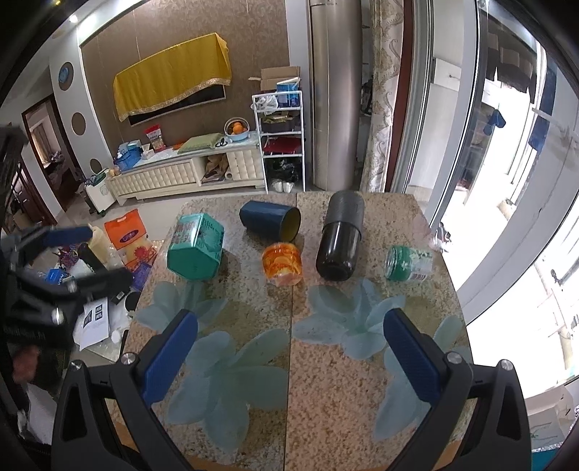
<question>Which side edge of the image does the dark blue cup fail to be nearer to than the small green bottle at <409, 263>, right or left?</question>
<answer>right</answer>
<question>Between the claim that the dark blue cup is further left than the small green bottle at <409, 263> and the claim that the small green bottle at <409, 263> is further left than the dark blue cup, which is correct, the second claim or the first claim?</question>
<answer>the first claim</answer>
<question>Someone sharing the camera's viewpoint is told to glance toward the green hexagonal tin at <195, 246>. With 12 o'clock straight ahead, should they glance nearer 3 o'clock or 9 o'clock?</question>
<answer>9 o'clock</answer>
